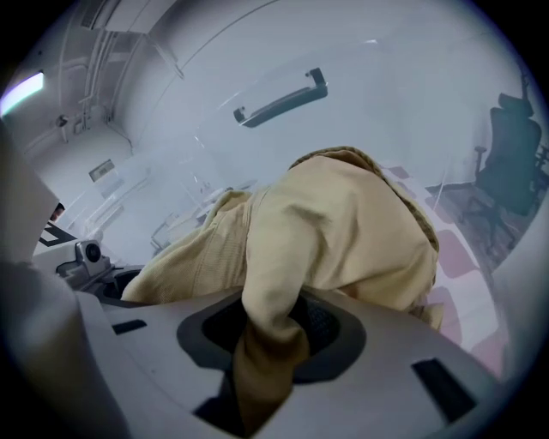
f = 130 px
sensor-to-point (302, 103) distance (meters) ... 0.18
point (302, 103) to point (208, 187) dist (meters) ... 0.58
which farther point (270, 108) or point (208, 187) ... point (208, 187)
